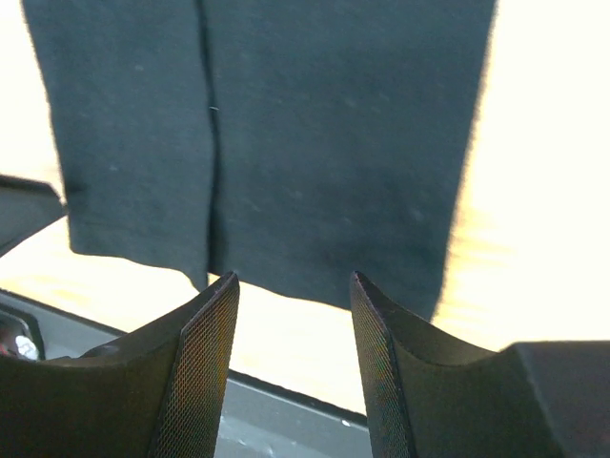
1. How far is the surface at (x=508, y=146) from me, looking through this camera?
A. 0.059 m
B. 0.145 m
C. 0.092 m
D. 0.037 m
B.
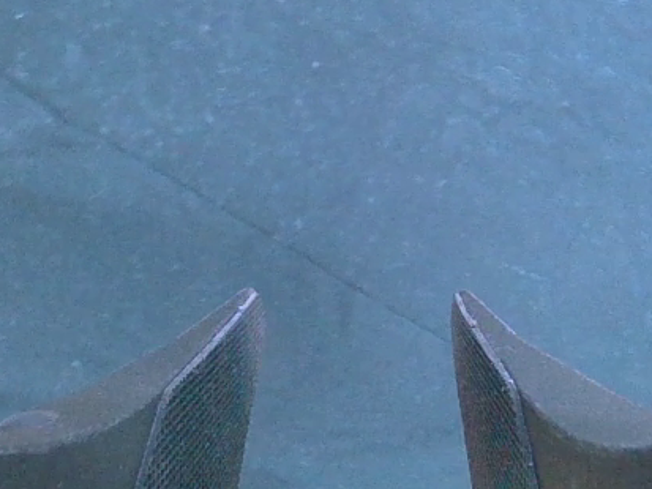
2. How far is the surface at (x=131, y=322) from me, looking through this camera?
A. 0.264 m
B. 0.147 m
A.
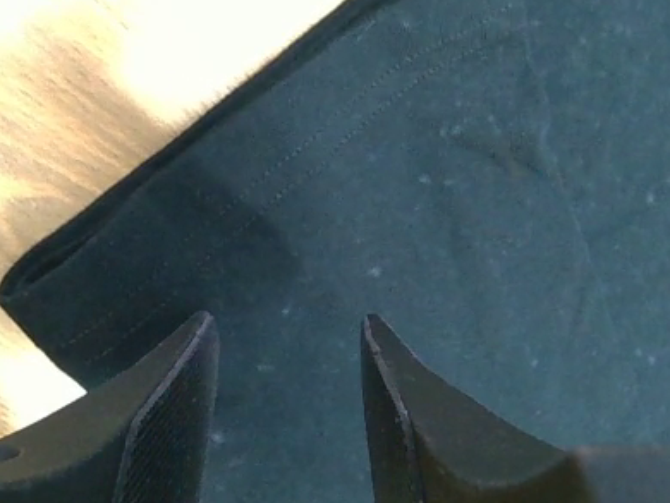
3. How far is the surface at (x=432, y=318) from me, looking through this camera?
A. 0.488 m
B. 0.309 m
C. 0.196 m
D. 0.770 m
C.
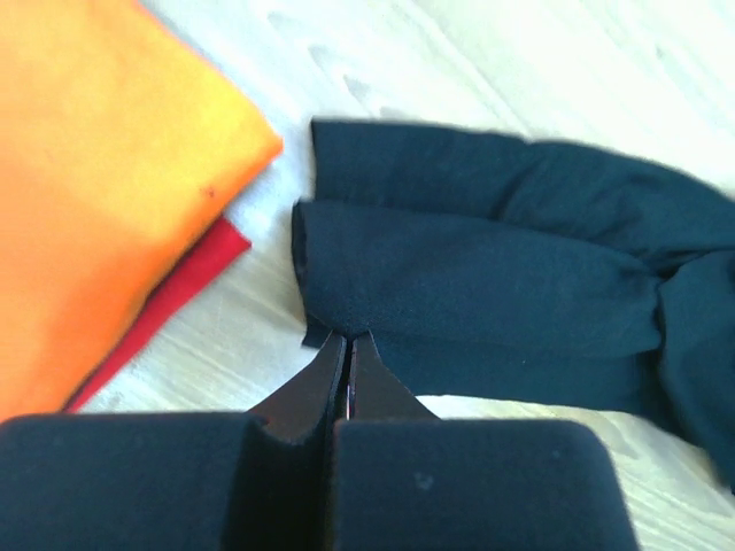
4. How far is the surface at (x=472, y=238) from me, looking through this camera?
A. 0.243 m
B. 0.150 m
A.
